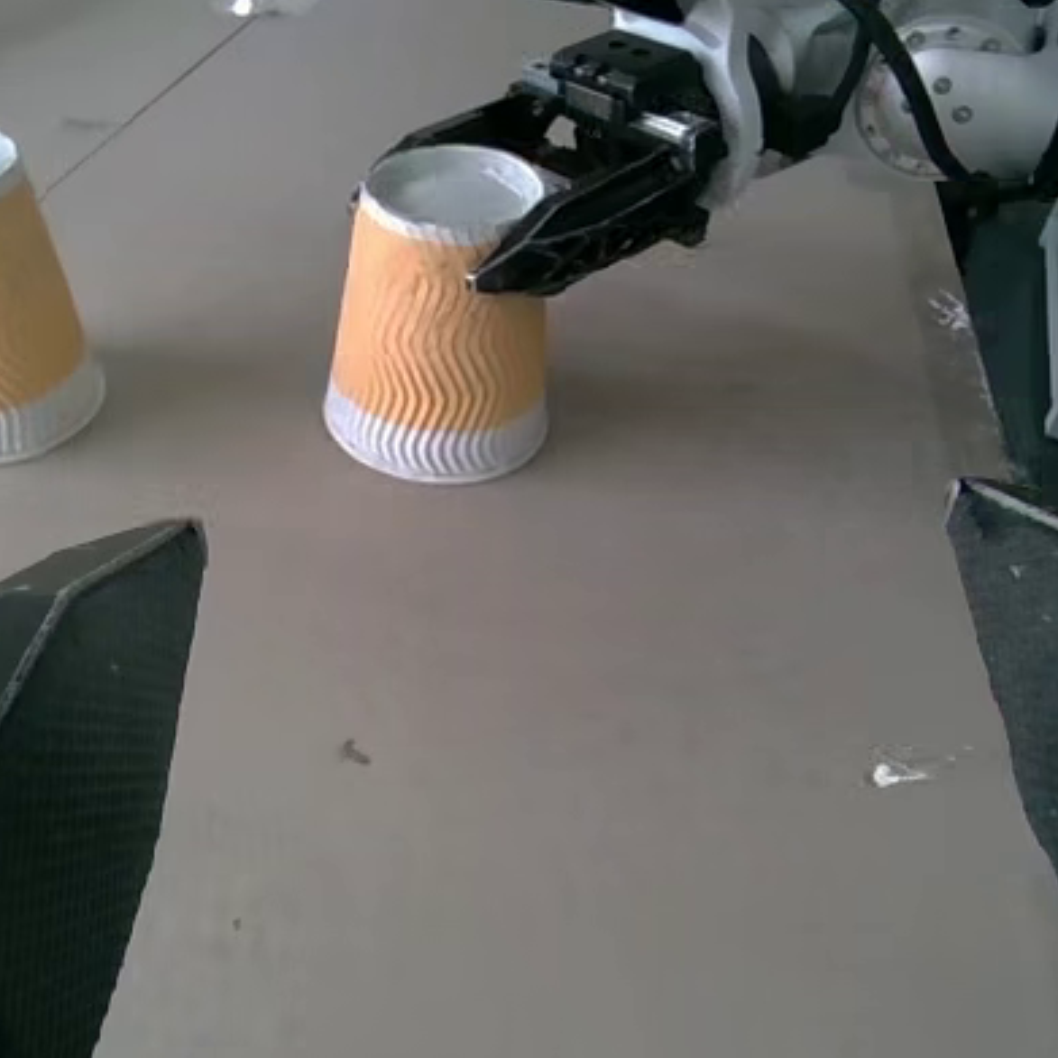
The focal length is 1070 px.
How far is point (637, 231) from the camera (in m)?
0.30
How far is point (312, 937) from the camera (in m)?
0.22
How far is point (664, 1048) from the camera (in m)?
0.21
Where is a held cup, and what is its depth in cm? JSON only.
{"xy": [437, 317], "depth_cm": 29.8}
